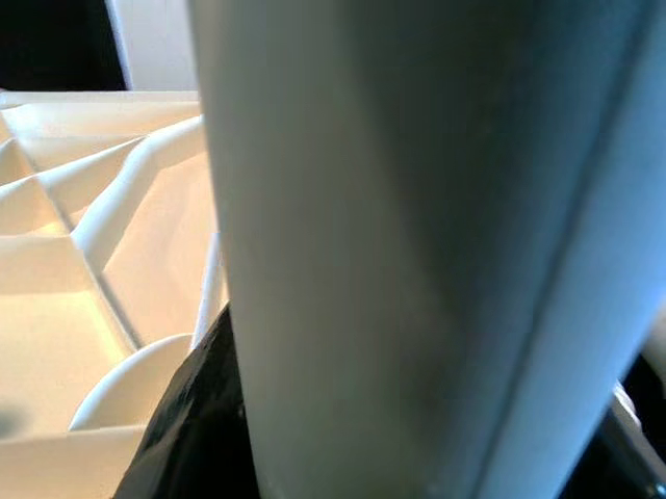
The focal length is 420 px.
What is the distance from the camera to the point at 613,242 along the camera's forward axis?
1.90 inches

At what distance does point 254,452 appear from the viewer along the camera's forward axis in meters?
0.063

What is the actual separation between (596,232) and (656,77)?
1.6cm

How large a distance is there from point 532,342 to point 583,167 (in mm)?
21

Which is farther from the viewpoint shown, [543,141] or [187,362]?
[187,362]

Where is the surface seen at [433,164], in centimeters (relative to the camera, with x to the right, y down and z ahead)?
(1.0, -0.8, 4.4)

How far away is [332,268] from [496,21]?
0.031 m

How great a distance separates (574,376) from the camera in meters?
0.055

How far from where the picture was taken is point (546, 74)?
0.132ft

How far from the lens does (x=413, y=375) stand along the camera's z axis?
52 millimetres

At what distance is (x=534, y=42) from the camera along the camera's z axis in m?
0.039

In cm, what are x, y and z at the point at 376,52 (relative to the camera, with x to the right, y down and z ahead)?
(0.4, -1.9, 4.2)

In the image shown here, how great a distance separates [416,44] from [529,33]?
1.0 cm

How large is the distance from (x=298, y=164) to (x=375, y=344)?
0.024m

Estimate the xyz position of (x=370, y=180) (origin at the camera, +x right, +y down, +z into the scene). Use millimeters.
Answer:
(4, -7, 46)

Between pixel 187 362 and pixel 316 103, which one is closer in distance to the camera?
pixel 316 103

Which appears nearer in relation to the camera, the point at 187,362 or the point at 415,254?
the point at 415,254

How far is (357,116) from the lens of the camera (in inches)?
1.75

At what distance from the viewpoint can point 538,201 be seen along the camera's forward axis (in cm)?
4.4

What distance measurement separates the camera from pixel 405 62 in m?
0.042
